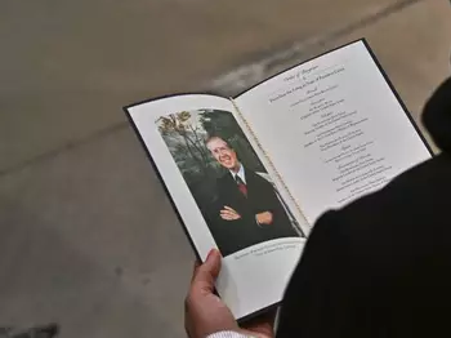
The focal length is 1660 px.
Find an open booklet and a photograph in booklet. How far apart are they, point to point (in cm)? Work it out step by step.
Open booklet: at (277, 164), depth ≈ 166.2 cm
Photograph in booklet: at (227, 179), depth ≈ 162.4 cm
Difference in the image plane ≈ 4.8 cm
Depth difference = 166.2 − 162.4 = 3.8 cm
Straight-line distance = √(difference in the image plane² + depth difference²) = √(4.8² + 3.8²) = 6.1 cm
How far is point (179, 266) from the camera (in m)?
1.982
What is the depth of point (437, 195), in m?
1.198
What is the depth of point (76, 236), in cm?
202.3
